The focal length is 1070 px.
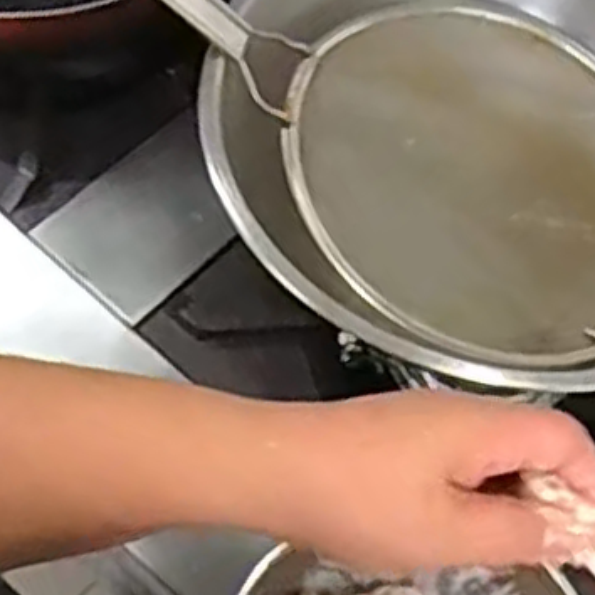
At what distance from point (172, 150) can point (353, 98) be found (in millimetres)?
136

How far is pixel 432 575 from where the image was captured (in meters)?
0.542

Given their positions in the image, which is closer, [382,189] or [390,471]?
[390,471]

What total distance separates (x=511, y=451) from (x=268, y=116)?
0.275 metres

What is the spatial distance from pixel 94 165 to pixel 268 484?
381mm

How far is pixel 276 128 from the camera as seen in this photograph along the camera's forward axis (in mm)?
583

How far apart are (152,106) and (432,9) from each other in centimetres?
19.5

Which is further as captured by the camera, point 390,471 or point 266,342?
point 266,342

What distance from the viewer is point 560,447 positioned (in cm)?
37.6

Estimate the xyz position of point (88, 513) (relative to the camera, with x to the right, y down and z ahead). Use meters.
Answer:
(-0.068, 0.070, 0.358)

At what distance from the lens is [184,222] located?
0.665m

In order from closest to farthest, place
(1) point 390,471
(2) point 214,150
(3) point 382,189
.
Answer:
1. (1) point 390,471
2. (2) point 214,150
3. (3) point 382,189

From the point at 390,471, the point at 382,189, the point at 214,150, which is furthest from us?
the point at 382,189

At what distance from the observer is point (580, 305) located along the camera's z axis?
615 mm

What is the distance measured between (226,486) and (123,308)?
0.304 m

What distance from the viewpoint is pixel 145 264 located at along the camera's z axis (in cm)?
65.0

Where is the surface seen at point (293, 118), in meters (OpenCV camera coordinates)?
(-0.002, -0.100, 0.590)

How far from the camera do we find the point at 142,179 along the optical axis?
26.74 inches

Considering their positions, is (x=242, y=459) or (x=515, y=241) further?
(x=515, y=241)

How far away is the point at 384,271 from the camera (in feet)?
1.986

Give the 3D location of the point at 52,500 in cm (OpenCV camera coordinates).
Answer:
(-7.9, 6.5, 35.5)

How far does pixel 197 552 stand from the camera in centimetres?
75.6

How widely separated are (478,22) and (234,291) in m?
0.229
